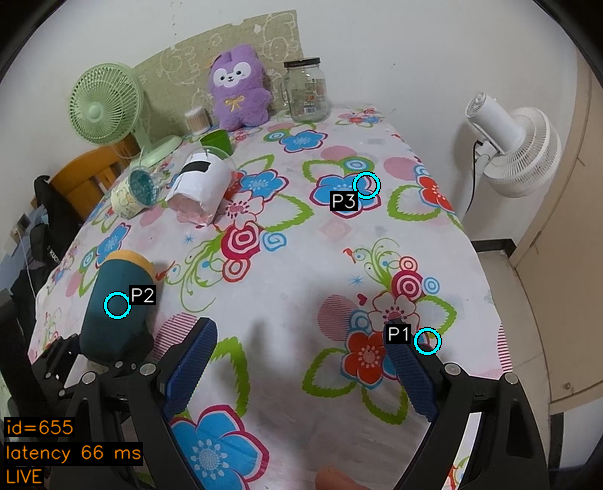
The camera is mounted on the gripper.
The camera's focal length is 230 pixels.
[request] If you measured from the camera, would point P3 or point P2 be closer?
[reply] Point P2.
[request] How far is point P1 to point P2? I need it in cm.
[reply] 25.2 cm.
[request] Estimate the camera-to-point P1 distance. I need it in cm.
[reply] 14.5 cm.
